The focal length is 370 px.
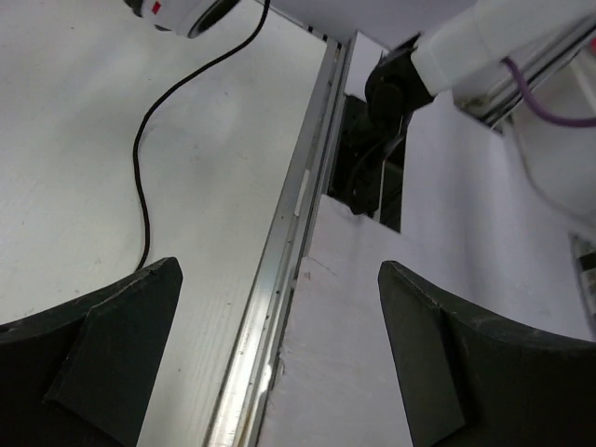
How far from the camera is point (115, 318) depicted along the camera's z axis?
0.321 ft

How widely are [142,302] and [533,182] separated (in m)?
0.776

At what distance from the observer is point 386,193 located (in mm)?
504

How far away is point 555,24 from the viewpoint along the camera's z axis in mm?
307

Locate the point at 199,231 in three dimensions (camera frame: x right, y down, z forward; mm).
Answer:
(-88, 4, 354)

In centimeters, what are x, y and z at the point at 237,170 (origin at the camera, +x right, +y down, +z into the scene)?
(-6.0, -6.2, 40.6)

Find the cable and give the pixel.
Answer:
(140, 186)

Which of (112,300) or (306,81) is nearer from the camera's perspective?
(112,300)

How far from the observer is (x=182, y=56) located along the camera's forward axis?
453 mm

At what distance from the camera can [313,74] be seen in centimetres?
55.2

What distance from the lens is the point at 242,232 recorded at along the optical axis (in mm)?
373

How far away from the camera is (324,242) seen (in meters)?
0.410

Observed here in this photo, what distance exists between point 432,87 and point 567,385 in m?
0.387

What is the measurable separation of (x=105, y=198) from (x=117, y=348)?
265mm

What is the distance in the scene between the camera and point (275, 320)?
1.130 ft

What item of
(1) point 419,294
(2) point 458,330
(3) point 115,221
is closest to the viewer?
(2) point 458,330

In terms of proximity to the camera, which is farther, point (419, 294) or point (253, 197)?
point (253, 197)

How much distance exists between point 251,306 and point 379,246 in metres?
0.185
